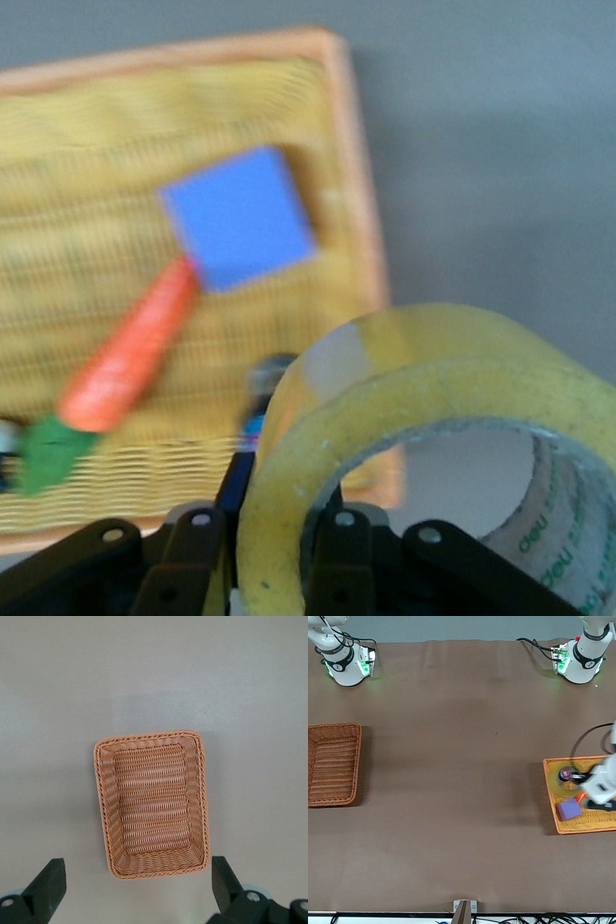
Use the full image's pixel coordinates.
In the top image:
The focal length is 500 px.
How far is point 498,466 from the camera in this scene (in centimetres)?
39.5

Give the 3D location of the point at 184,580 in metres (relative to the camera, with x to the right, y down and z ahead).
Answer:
(-0.022, 0.049, 0.089)

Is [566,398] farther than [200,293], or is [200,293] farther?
[200,293]

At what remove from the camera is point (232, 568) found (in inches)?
4.90

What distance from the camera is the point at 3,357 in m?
0.347

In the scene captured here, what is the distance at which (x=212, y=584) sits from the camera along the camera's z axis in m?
0.091

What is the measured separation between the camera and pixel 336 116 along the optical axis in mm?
249

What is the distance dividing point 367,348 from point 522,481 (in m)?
0.342

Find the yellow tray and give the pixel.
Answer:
(362,193)

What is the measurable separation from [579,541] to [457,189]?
0.232 metres

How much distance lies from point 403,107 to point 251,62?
0.348 ft

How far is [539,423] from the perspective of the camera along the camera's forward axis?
110 mm

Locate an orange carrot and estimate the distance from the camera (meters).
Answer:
[131,347], 0.313 meters

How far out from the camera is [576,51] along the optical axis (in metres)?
0.298

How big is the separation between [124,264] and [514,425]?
0.280 meters

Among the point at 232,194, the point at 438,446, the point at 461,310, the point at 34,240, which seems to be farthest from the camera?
the point at 438,446

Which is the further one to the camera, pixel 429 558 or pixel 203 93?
pixel 203 93

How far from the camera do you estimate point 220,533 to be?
0.113m

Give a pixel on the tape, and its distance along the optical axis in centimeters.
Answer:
(464,372), 10.8 centimeters

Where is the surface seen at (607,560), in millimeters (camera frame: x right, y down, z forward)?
(79, 66, 128)
